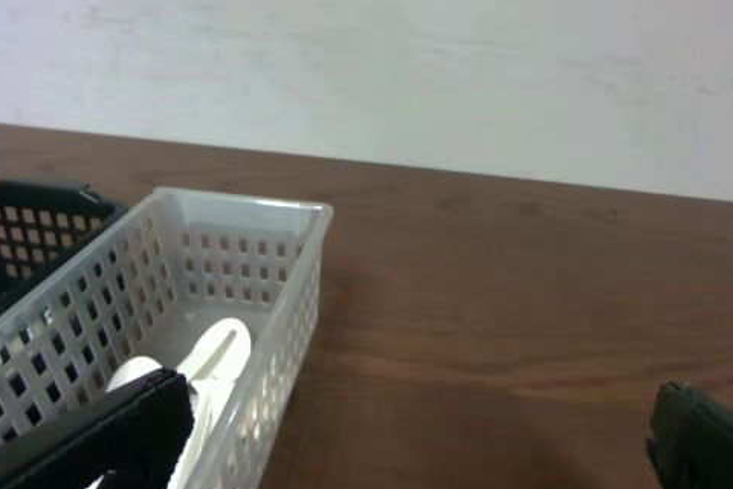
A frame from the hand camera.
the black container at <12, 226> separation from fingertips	36.0 cm
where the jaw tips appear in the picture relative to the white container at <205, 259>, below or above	below
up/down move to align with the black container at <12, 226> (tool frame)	6.0 cm down
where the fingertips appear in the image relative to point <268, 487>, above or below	above
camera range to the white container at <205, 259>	34.8 cm
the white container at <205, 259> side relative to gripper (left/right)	left
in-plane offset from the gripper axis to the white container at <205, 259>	15.1 cm left and 8.9 cm down
